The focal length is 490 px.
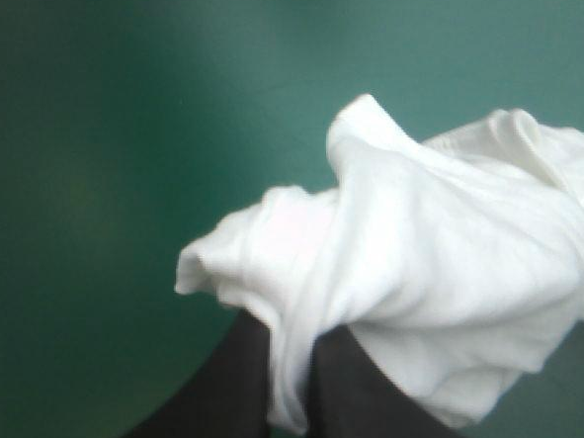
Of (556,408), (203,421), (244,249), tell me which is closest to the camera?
(203,421)

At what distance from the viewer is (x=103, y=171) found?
15.44 inches

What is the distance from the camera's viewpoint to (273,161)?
371mm

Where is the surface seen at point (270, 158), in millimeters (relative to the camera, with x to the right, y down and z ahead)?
(-17, -46, 372)

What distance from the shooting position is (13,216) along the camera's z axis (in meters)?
0.40

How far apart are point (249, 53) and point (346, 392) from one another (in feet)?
1.21

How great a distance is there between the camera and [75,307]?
0.36 metres

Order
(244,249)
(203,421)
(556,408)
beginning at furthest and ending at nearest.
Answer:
1. (556,408)
2. (244,249)
3. (203,421)

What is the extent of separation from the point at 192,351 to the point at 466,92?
270 millimetres

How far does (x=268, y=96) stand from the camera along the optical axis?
1.273 ft

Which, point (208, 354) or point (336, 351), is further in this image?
point (208, 354)

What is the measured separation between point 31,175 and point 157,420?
0.40 metres

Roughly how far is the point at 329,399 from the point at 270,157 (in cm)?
30.8

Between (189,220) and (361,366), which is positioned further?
(189,220)

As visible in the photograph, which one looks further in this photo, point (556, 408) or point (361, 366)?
point (556, 408)

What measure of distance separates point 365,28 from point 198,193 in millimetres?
189

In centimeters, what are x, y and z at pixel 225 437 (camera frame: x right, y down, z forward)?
(-0.8, 2.8, 6.4)

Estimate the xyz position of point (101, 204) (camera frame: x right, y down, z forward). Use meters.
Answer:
(-0.150, -0.012, 0.384)

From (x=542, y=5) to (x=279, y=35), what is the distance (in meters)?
0.20

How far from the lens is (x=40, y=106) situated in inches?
16.69

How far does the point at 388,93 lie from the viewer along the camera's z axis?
1.213 ft

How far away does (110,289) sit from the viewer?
14.32 inches

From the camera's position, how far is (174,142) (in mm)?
388
